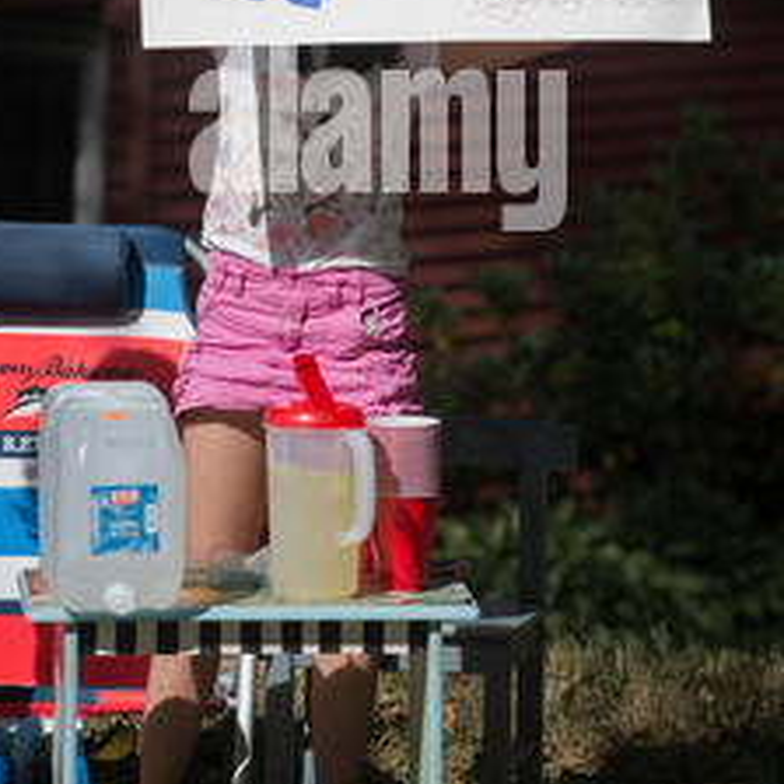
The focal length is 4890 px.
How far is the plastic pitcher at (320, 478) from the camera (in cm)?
757.8
